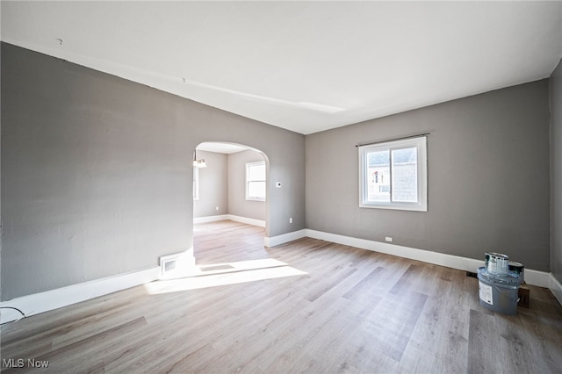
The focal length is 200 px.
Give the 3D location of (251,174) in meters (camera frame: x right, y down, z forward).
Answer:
(-1.08, -0.47, 7.34)

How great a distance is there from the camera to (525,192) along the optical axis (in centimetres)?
269

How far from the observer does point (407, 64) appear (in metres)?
2.30

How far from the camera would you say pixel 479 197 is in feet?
9.87

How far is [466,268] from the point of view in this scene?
10.0ft

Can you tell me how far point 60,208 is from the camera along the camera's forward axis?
2.21 metres

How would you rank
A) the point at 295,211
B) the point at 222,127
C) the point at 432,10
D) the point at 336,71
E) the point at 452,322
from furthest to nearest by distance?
the point at 295,211, the point at 222,127, the point at 336,71, the point at 452,322, the point at 432,10

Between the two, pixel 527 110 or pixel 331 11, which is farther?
pixel 527 110

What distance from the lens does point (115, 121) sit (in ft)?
8.36

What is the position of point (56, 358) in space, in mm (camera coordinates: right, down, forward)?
(-1717, 1314, 1528)

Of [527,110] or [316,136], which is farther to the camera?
[316,136]

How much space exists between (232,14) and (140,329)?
2892 mm

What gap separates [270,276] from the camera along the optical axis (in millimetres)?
2938

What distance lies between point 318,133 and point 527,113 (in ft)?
11.0

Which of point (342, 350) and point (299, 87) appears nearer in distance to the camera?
point (342, 350)

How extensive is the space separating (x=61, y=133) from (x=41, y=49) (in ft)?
2.80

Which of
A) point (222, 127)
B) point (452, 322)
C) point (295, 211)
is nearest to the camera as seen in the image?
point (452, 322)

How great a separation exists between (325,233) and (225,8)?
440cm

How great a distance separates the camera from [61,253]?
2.21 meters

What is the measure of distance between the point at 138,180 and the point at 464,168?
4.83 meters

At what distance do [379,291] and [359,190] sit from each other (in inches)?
85.9

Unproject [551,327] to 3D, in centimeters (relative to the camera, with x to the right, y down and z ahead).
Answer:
(249, 130, 184)

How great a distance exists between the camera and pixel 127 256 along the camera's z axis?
2613mm
